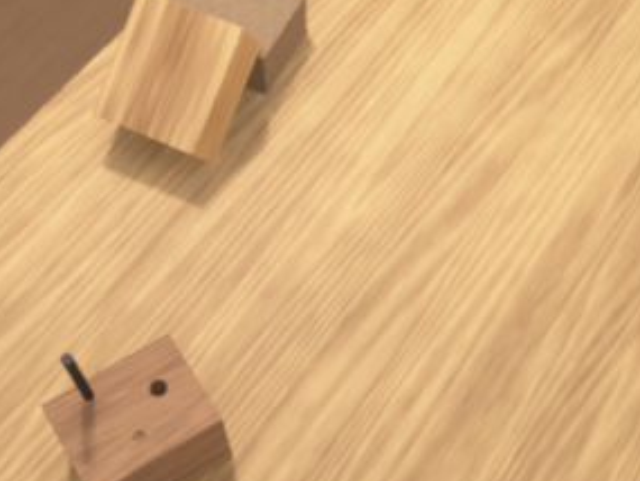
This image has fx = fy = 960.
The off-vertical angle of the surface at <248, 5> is 90°.
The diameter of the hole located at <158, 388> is 1 cm.
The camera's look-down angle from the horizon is 60°.
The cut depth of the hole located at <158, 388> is 2 cm.
